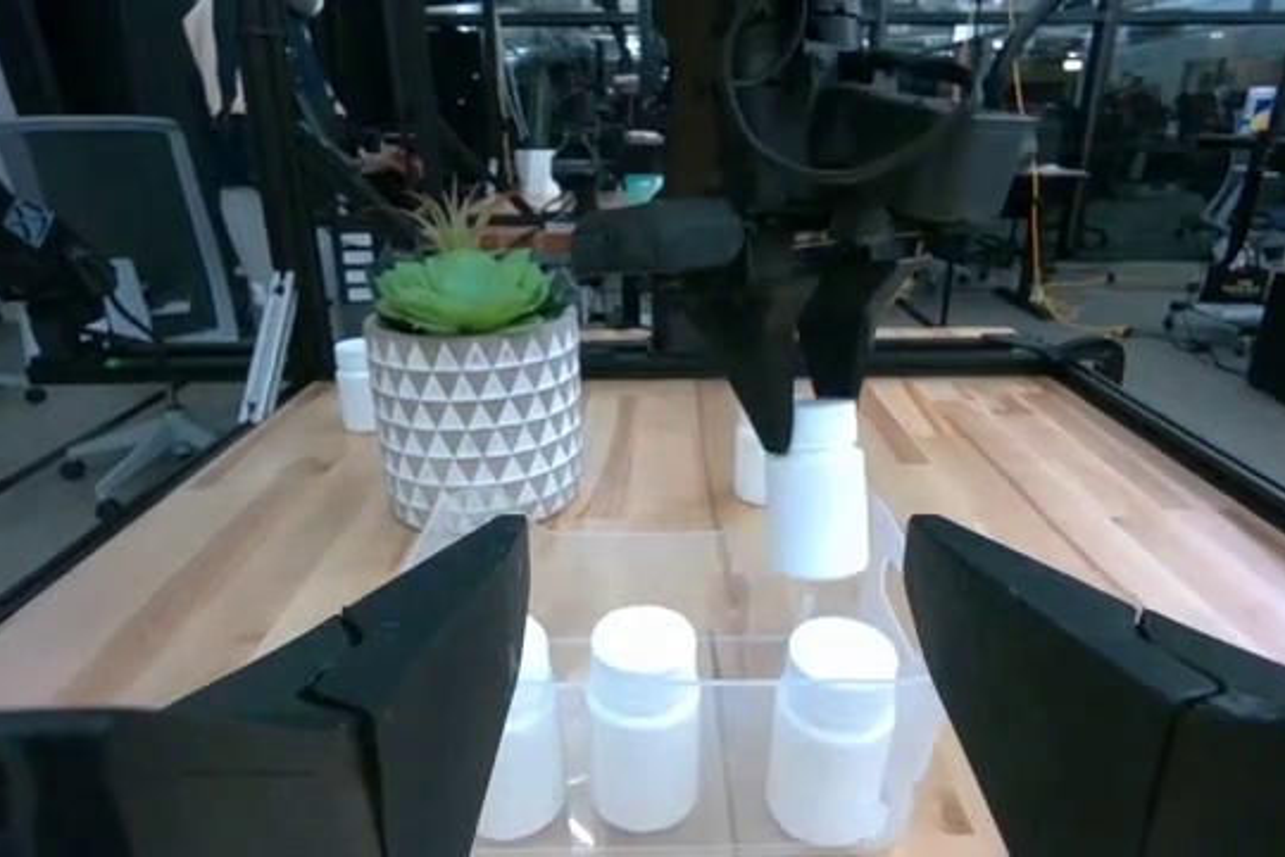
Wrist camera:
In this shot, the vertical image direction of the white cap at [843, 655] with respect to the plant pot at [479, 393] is down.
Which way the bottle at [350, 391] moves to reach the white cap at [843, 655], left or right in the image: right.
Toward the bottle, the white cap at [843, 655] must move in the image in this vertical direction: up.
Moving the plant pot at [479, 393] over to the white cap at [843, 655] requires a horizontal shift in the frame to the right.
